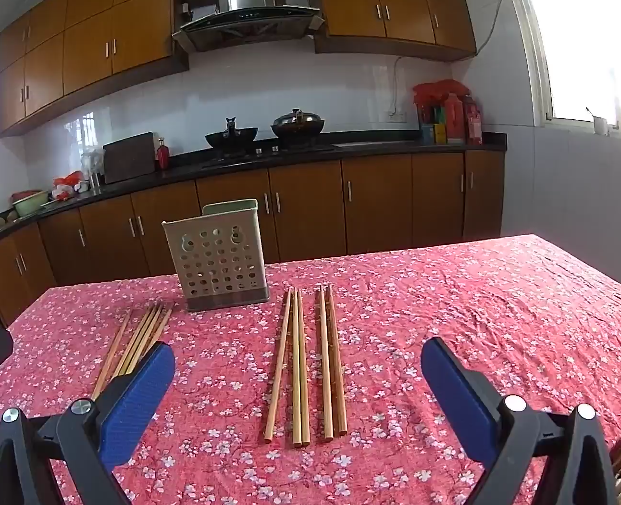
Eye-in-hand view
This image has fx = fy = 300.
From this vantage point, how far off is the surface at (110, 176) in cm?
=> 171
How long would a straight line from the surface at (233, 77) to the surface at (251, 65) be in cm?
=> 15
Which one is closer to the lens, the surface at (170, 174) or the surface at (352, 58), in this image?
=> surface at (170, 174)
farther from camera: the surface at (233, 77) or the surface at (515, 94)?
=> surface at (233, 77)
